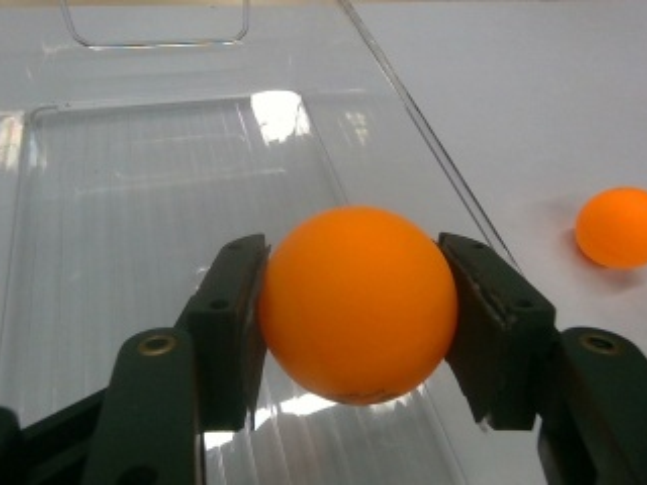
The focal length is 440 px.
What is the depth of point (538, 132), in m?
0.285
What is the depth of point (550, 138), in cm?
28.3
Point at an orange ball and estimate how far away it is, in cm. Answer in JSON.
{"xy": [625, 223], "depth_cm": 20.1}
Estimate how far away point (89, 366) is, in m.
0.167
